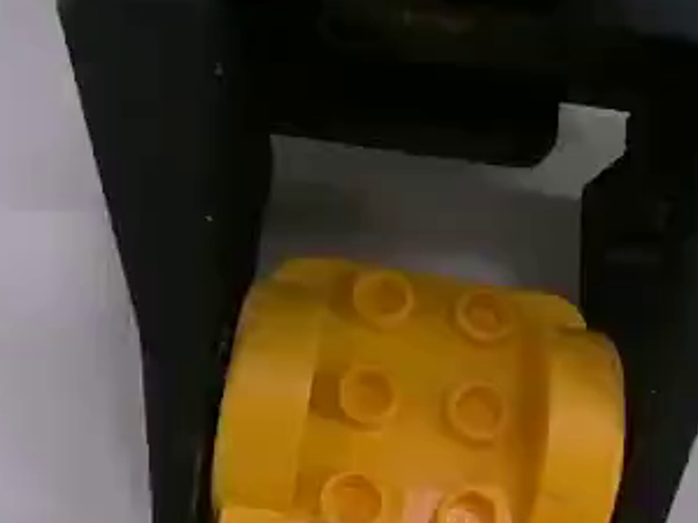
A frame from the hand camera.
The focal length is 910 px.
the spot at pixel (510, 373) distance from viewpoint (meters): 0.125
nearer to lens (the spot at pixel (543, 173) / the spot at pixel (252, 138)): spot at pixel (252, 138)
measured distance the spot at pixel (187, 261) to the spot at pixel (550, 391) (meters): 0.049
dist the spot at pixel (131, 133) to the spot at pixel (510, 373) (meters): 0.059
